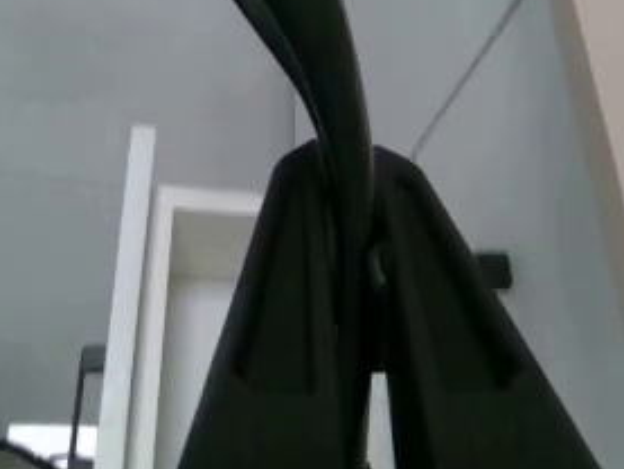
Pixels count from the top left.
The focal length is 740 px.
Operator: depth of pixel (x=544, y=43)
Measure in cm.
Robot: 39.4
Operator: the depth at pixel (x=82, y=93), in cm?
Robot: 113.9
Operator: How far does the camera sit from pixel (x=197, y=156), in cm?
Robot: 111.6
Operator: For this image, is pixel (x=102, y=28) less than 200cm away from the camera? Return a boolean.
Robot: true
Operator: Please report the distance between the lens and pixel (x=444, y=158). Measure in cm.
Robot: 53.1
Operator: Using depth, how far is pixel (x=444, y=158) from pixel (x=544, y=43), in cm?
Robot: 14.9
